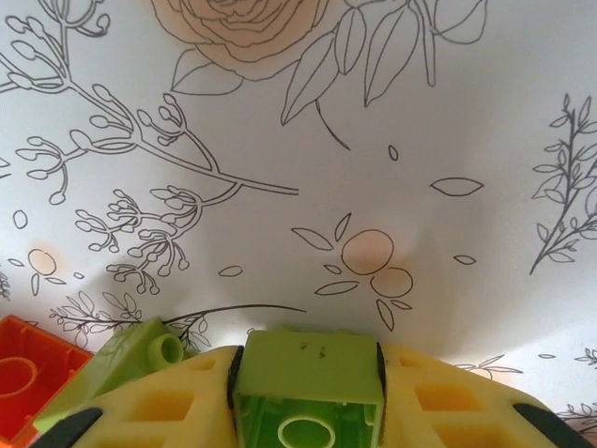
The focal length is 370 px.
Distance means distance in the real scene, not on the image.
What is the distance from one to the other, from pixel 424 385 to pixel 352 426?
0.024 meters

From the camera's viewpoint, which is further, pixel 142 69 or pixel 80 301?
pixel 80 301

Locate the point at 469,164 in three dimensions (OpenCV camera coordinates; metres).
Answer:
(0.034, -0.012, 0.073)

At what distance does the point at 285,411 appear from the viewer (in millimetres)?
82

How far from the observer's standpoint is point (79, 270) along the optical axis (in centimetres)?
10.6

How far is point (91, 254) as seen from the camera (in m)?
0.102

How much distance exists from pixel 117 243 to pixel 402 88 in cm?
8.1

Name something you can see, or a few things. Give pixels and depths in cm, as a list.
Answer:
- green lego [308, 384]: 7.9 cm

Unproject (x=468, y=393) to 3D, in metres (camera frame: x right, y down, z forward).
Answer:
(0.033, 0.032, 0.069)

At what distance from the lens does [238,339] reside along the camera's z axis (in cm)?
10.5

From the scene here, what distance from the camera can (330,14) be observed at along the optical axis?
0.218 feet

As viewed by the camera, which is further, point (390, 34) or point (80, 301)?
point (80, 301)

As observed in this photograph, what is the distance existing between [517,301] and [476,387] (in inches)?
1.01

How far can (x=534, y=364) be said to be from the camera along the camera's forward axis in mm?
90

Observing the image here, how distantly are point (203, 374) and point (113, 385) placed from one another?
3.1cm

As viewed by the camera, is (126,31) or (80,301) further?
(80,301)

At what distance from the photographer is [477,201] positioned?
0.076m

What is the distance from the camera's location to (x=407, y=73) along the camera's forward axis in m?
0.068
